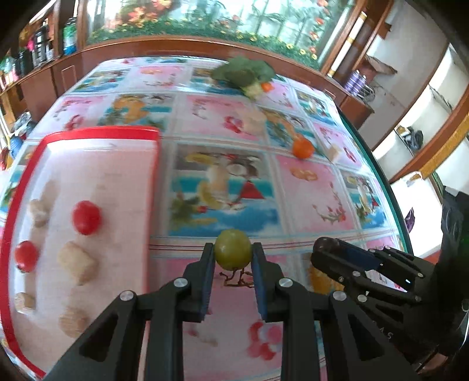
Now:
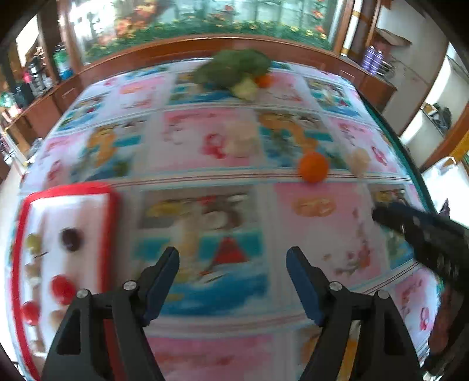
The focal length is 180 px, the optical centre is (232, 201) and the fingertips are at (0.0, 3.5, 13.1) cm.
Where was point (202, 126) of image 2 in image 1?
[221, 110]
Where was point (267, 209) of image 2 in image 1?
[273, 169]
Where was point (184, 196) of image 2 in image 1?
[213, 151]
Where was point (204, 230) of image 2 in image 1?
[230, 175]
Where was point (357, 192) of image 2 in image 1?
[332, 172]
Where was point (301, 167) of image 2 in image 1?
[294, 149]
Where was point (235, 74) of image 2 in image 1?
[249, 77]
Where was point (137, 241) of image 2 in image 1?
[175, 178]
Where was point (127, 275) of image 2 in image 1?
[166, 203]
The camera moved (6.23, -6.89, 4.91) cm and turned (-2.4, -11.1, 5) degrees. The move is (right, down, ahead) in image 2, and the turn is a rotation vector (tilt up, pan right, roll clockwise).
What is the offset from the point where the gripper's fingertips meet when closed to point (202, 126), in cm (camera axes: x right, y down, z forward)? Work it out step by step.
Same point in image 1: (221, 110)
Lens distortion: small
With the camera's turn undone = (221, 110) rotated by (2.4, 11.1, -5) degrees = (248, 100)
Parallax in x = 248 - 202 = 46 px
Pixels from centre = 248 - 232 = 16 px
Depth = (focal length * move right - pixels from centre * move ahead) / parallax = (180 * 6.23 - 16 * 4.91) / 46 = (1121.4 - 78.56) / 46 = 1042.84 / 46 = 22.7 cm
Right of the camera ~ -3.9 cm
Down from the camera ~ -10.1 cm
From the fingertips = (right, down, depth) - fingertips = (-3.9, -10.1, 22.7) - (0.0, 3.5, 13.1) = (-3.9, -13.6, 9.6) cm
Between the fingers? no
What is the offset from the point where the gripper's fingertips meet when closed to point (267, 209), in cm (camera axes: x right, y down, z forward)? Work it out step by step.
Same point in image 1: (273, 169)
Lens distortion: small
With the camera's turn undone = (273, 169) rotated by (2.4, 11.1, -5) degrees = (309, 153)
Parallax in y = 153 - 209 = -56 px
Pixels from centre = 153 - 201 = -48 px
Depth = (focal length * move down - pixels from centre * move ahead) / parallax = (180 * (-6.89) - (-48) * 4.91) / (-56) = (-1240.2 - (-235.68)) / (-56) = -1004.52 / (-56) = 17.9 cm
Right of the camera ~ 3.6 cm
Down from the camera ~ 0.7 cm
From the fingertips = (right, down, depth) - fingertips = (3.6, 0.7, 17.9) - (0.0, 3.5, 13.1) = (3.6, -2.8, 4.8) cm
Between the fingers? no
